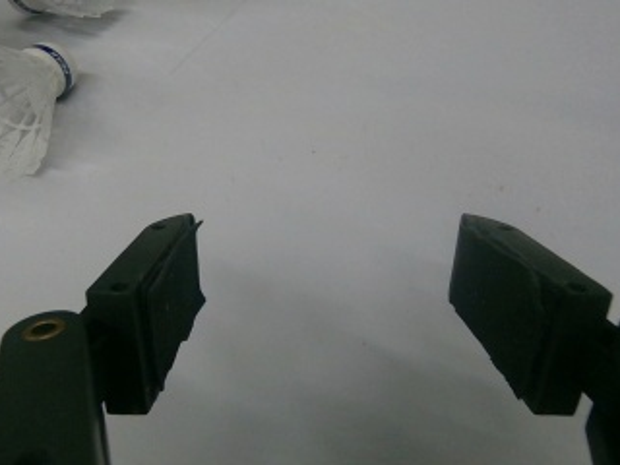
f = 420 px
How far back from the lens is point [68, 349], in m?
0.059 m.

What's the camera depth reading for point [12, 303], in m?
0.140 m.

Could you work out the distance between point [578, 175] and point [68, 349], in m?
0.173 m.

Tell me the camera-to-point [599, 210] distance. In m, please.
0.150 m.

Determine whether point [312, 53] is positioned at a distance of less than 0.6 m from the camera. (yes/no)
Yes.

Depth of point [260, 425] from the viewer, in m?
0.112 m.

